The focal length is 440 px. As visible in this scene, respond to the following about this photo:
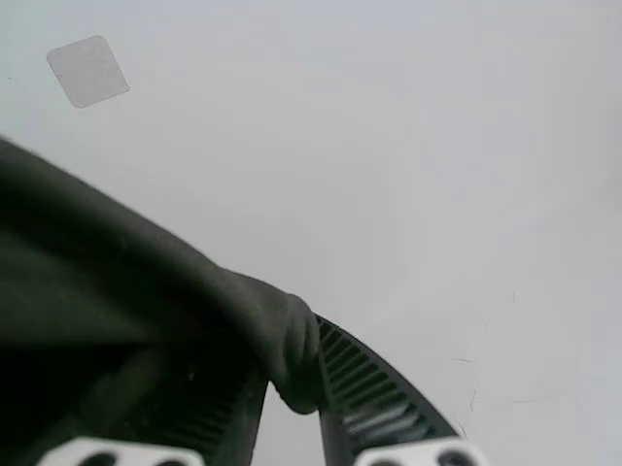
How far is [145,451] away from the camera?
0.230 ft

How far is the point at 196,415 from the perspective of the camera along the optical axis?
8.5cm

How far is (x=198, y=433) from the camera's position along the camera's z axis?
8.1 cm
